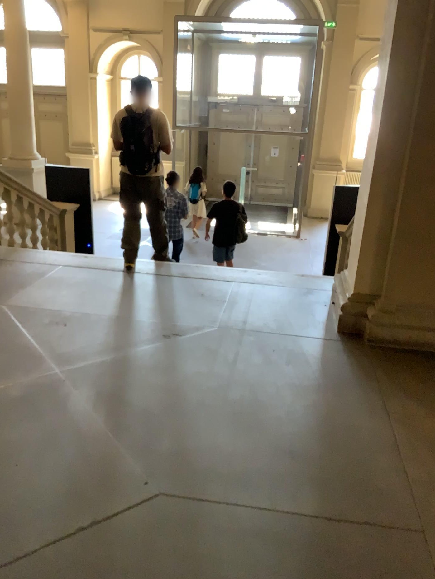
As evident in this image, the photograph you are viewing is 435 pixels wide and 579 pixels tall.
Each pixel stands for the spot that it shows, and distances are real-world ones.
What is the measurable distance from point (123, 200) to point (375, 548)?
3.70 metres

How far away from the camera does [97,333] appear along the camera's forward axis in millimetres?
3361

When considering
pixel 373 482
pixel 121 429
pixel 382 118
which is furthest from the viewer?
pixel 382 118

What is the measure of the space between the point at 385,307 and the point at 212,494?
1.94 meters

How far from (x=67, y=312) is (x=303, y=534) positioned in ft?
7.84

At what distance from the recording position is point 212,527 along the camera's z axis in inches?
74.0

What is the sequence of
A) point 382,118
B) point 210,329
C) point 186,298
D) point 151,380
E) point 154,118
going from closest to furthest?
point 151,380 < point 382,118 < point 210,329 < point 186,298 < point 154,118

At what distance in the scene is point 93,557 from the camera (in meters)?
1.72

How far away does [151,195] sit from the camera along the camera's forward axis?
4698mm

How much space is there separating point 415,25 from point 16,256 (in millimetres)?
3937

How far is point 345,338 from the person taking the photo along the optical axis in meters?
3.47

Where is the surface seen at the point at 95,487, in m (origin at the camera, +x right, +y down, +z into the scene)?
(-0.49, 0.80, 2.03)

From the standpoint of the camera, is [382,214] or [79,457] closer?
[79,457]

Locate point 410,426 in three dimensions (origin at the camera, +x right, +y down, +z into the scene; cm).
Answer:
(97, 69, 254)

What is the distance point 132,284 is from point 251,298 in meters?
1.03

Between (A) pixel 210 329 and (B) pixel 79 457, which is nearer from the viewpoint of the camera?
(B) pixel 79 457

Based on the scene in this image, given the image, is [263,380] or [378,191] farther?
[378,191]

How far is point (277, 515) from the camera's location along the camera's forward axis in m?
1.95

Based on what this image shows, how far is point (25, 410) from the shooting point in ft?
8.22

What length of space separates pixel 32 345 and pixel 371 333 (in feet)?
7.27

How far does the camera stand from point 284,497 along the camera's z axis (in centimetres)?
205

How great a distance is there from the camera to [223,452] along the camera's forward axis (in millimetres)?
2286

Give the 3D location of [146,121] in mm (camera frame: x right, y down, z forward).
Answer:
(-624, -1490, 4423)
